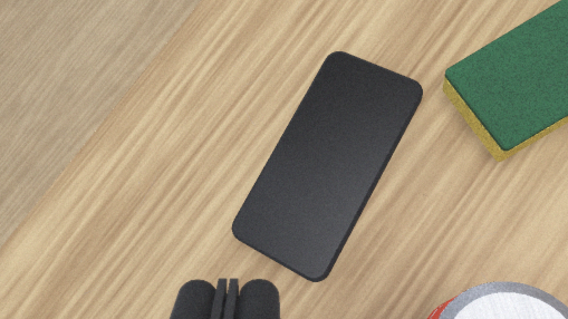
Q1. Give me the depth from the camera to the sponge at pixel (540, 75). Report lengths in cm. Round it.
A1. 31

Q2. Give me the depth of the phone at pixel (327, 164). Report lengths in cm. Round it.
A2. 34

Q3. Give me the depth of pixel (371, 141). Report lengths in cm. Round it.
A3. 34

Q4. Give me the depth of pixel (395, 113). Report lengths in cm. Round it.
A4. 34

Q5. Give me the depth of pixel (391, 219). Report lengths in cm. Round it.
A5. 33

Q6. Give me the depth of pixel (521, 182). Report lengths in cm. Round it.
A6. 32

